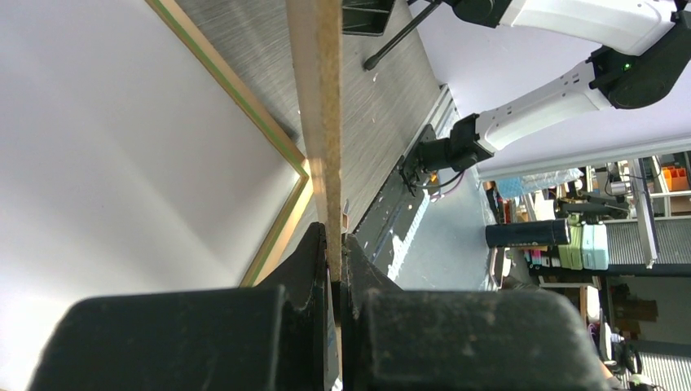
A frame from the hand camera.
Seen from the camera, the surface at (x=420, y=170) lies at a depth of 28 inches.
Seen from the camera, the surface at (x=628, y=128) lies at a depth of 32 inches.
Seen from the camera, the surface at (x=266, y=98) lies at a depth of 17 inches.
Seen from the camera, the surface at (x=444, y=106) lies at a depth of 36 inches.
